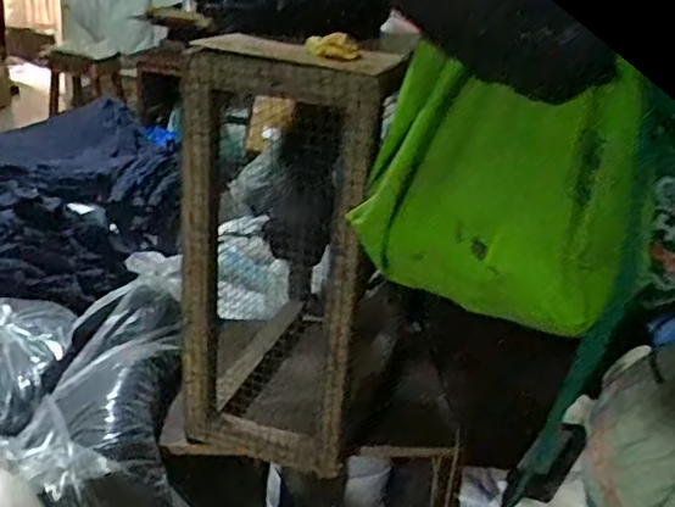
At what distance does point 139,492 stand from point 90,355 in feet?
0.97

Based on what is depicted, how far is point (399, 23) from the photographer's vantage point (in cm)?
81.1

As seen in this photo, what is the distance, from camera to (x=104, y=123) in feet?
7.26

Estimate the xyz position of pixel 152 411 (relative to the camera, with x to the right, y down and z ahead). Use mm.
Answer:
(-269, 230, 994)

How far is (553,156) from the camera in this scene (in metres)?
0.57

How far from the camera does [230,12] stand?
3.021 ft

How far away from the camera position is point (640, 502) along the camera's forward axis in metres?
0.68

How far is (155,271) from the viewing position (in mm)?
1273

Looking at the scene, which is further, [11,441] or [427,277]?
[11,441]

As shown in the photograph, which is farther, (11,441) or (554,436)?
(11,441)

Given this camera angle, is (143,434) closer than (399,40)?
No

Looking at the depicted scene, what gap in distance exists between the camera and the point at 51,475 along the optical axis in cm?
90.3

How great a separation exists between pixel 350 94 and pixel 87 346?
0.66 meters

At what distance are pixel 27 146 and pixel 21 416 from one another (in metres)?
1.50

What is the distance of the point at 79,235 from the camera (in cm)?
152.9

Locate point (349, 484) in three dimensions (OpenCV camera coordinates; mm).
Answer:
(26, 523, 1546)

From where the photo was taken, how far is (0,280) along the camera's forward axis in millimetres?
1310

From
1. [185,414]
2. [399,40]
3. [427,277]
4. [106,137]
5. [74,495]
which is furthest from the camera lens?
[106,137]

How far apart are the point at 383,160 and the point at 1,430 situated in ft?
2.29

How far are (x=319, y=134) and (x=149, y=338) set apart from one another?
531 millimetres

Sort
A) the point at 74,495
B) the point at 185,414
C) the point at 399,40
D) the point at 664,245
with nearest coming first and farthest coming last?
the point at 664,245 < the point at 399,40 < the point at 74,495 < the point at 185,414

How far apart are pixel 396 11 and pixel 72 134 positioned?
1.70m

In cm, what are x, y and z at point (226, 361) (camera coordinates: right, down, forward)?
(-21.7, 20.9, 132.4)
